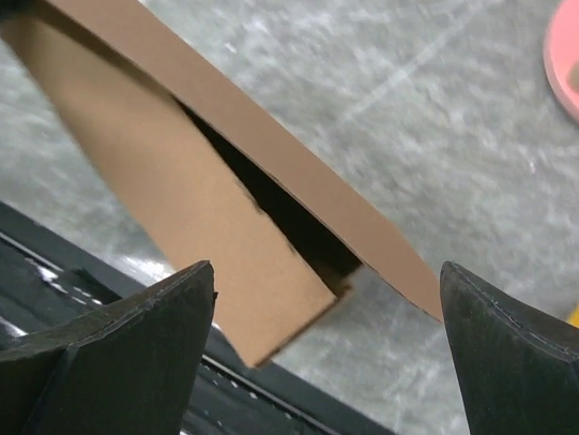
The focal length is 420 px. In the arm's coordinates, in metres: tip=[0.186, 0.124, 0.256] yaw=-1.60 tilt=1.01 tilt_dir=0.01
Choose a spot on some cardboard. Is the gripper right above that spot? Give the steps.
Cardboard: pixel (224, 189)
Spot straight below the gripper: (358, 273)
Gap right in the image ≈ -0.063 m
Gap up in the image ≈ 0.045 m
Image right, in the arm's axes = (cos(yaw), sin(yaw)) = (cos(-1.60), sin(-1.60)) = (-0.029, -1.000)
Image up, in the arm's axes = (-sin(yaw), cos(yaw)) = (1.000, -0.029)
Move = gap right × image right + gap up × image up = -0.063 × (-0.029, -1.000) + 0.045 × (1.000, -0.029) = (0.047, 0.062) m
Goal = tip + move = (0.186, 0.124) + (0.047, 0.062) = (0.233, 0.186) m
Distance to move = √(0.047² + 0.062²) = 0.078 m
Lined up (within 0.02 m)? 0.078 ≥ 0.02, so no
